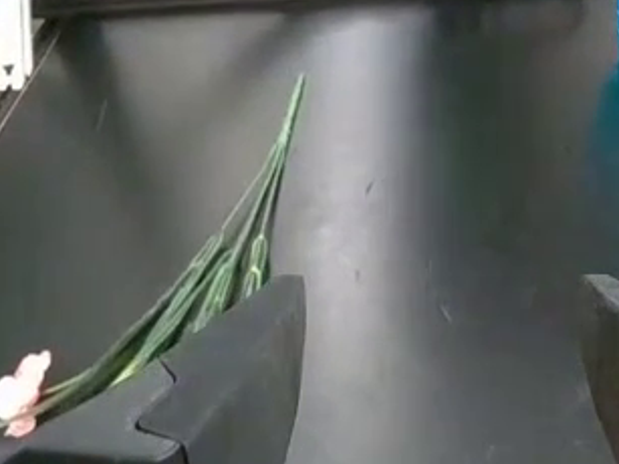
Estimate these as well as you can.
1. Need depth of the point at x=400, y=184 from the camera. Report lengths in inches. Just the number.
15.7
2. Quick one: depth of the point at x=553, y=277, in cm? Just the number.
33.7
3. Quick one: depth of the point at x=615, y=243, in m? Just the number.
0.346
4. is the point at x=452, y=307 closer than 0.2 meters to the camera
no
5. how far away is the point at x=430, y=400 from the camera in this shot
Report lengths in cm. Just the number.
30.0
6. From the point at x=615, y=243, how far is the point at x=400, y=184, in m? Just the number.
0.131
